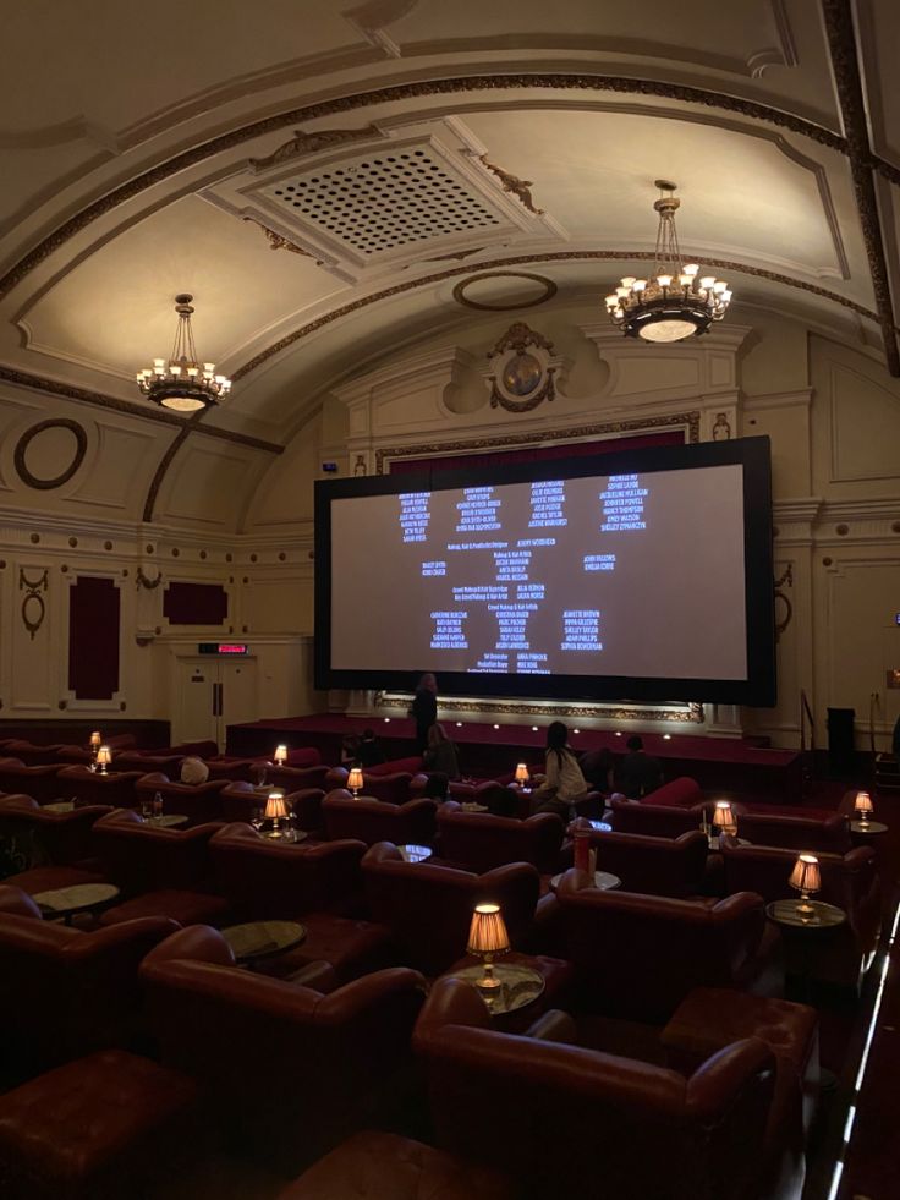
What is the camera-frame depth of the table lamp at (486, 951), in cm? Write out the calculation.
Opposite edges: (495, 903), (482, 994)
Physical span across the view: about 27.6 cm
Span in the image = sqrt((495 - 482)^2 + (994 - 903)^2) = 92 px
Focal length: about 890 px
Distance = focal length * physical span / span in the image = 890 * 27.6 / 92 = 267.0 cm
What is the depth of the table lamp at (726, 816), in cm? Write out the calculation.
Opposite edges: (724, 800), (724, 836)
Physical span across the view: about 18.6 cm
Span in the image = 836 - 800 = 36 px
Distance = focal length * physical span / span in the image = 890 * 18.6 / 36 = 459.8 cm
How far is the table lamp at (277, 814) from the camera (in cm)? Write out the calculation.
Opposite edges: (275, 790), (275, 837)
Physical span across the view: about 25.2 cm
Span in the image = 837 - 790 = 47 px
Distance = focal length * physical span / span in the image = 890 * 25.2 / 47 = 477.2 cm
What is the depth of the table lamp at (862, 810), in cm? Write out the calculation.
Opposite edges: (865, 791), (863, 829)
Physical span across the view: about 22.7 cm
Span in the image = sqrt((865 - 863)^2 + (829 - 791)^2) = 38 px
Distance = focal length * physical span / span in the image = 890 * 22.7 / 38 = 531.7 cm
